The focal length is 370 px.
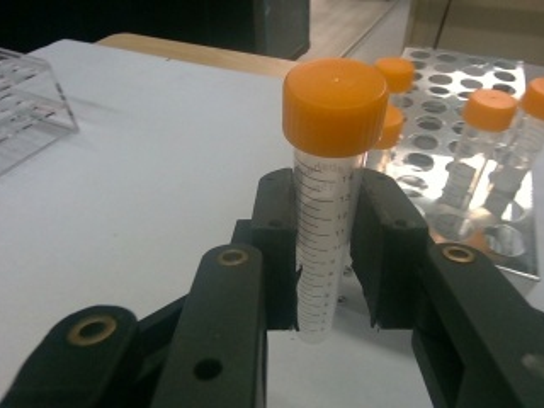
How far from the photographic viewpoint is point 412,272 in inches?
2.93

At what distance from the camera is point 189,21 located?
142.4cm

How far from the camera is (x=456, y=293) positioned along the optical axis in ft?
0.191

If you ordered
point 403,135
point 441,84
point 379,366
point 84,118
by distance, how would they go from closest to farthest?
1. point 379,366
2. point 403,135
3. point 441,84
4. point 84,118

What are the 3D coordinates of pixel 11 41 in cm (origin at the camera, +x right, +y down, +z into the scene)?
(-69.1, -43.2, 102.6)

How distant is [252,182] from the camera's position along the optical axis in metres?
0.320

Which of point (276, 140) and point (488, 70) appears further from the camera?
point (276, 140)

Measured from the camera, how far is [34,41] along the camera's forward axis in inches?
42.45

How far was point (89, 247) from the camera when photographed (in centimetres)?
27.8

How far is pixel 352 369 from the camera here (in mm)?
199

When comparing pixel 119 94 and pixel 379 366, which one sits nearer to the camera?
pixel 379 366

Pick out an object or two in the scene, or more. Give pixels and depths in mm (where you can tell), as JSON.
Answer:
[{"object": "metal rack", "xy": [447, 94], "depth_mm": 268}, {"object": "clear graduated tube", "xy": [322, 247]}]

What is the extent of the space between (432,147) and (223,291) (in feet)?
0.645

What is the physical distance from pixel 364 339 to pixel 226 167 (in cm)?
19.2

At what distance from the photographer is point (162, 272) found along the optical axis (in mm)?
257

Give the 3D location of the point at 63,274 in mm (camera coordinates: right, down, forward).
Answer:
(-141, 48, 261)

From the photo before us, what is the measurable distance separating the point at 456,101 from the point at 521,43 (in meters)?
1.273

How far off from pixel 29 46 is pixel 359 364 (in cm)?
124.5
